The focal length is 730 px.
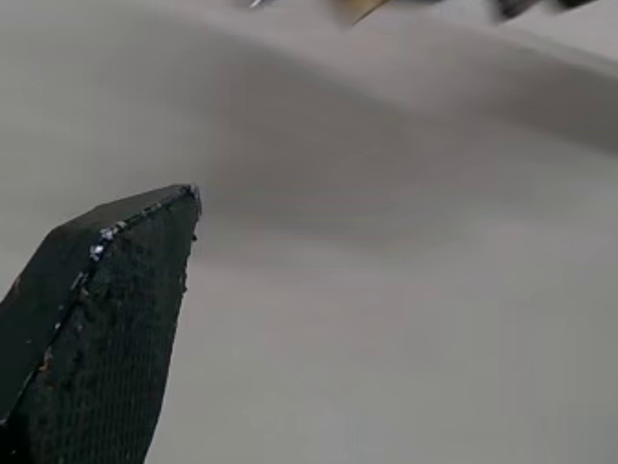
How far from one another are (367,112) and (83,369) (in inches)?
8.14

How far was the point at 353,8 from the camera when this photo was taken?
19.3cm

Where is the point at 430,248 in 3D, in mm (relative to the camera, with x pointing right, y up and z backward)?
(39, -5, -235)

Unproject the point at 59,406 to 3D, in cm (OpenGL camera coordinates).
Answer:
(-2.1, -1.5, -6.6)

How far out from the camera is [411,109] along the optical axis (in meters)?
0.27

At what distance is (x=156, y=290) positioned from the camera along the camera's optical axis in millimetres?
87

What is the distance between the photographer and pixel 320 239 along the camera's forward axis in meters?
0.23

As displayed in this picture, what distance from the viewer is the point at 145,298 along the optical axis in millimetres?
84

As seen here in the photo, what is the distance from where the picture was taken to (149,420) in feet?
0.28

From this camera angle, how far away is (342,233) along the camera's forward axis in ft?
0.76

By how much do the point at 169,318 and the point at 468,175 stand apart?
185 mm

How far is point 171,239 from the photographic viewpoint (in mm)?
92

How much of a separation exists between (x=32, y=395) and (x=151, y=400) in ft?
0.08

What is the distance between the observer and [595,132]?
11.42 inches

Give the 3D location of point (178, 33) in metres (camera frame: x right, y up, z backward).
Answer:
(-0.048, 0.073, -0.268)
